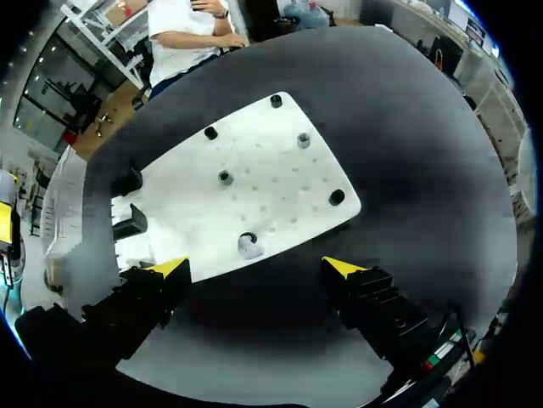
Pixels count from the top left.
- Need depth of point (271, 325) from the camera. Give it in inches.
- It's 5 inches away.
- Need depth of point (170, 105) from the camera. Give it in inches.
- It's 10 inches away.
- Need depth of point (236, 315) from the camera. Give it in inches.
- It's 6 inches away.
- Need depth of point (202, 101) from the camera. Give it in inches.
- It's 9 inches away.
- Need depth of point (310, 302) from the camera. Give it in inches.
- It's 5 inches away.
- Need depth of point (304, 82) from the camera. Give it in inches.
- It's 8 inches away.
